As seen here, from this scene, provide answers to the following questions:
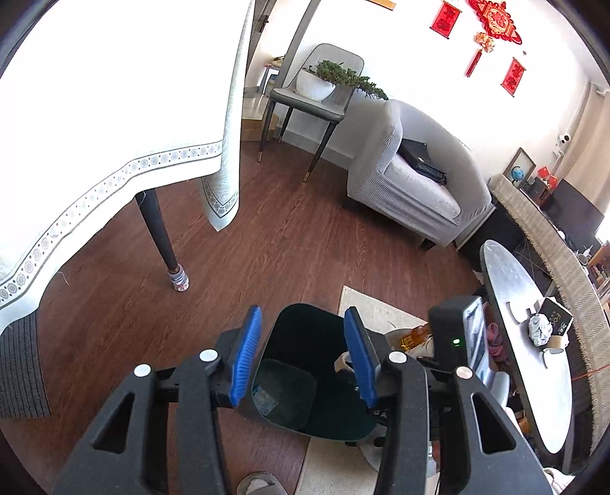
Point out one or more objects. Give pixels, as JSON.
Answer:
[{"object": "round grey counter", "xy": [534, 399]}]

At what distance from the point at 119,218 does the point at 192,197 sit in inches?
12.93

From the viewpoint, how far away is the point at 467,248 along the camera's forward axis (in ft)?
4.86

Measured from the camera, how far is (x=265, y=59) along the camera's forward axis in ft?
7.02

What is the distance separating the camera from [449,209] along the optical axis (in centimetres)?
101.8

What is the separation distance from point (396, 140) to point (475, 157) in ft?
3.30

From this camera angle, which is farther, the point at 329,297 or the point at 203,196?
the point at 329,297

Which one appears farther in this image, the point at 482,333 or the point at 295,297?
the point at 295,297

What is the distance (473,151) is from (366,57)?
3.307 ft

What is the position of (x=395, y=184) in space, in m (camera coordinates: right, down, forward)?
(0.436, -0.318, 1.007)

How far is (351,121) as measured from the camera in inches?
55.00

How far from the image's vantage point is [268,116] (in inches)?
43.83

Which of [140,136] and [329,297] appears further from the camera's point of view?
[329,297]

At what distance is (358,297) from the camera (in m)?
0.86

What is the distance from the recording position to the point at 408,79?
3.624 ft

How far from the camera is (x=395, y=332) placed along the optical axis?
0.63 metres

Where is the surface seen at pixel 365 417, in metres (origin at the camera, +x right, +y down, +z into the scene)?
(0.112, 0.294, 0.331)

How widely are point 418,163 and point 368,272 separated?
0.66 m
